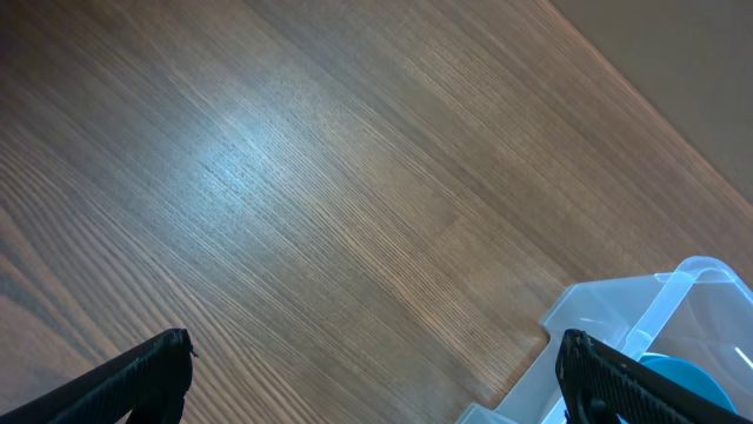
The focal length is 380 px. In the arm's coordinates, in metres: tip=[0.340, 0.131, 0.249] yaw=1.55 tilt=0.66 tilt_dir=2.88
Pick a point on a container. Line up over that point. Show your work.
Container: at (704, 333)
Going straight down, the gripper lands at: (323, 300)
Offset right in the image ≈ 0.317 m
Offset up in the image ≈ -0.023 m
Image right, in the arm's axes = (cos(yaw), sin(yaw)) = (cos(1.55), sin(1.55)) = (0.021, 1.000)
Image up, in the arm's axes = (-sin(yaw), cos(yaw)) = (-1.000, 0.021)
Move = offset right × image right + offset up × image up = 0.317 × (0.021, 1.000) + (-0.023) × (-1.000, 0.021) = (0.030, 0.317) m
Goal = tip + move = (0.340, 0.131) + (0.030, 0.317) = (0.370, 0.448) m
Length of the move = √(0.030² + 0.317²) = 0.318 m
Lined up before the move (within 0.02 m)? 0.318 ≥ 0.02, so no
